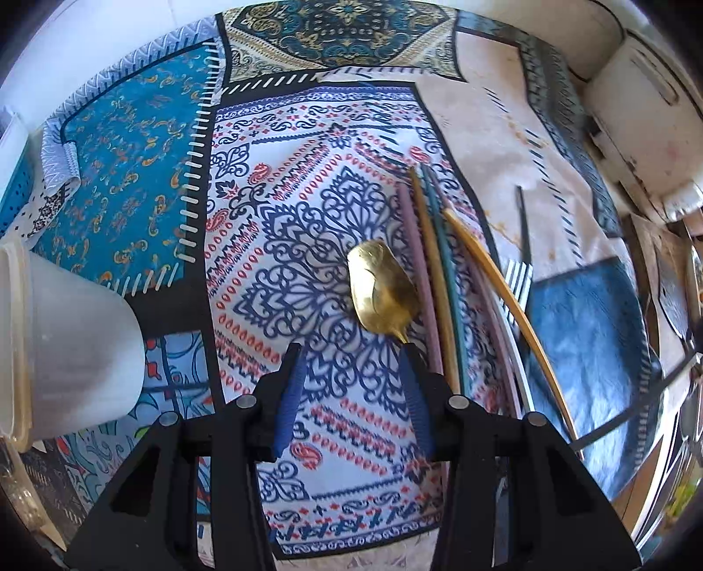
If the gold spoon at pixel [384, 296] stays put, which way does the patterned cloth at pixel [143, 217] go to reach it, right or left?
Right.
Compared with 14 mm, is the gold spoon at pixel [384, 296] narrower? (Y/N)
N.
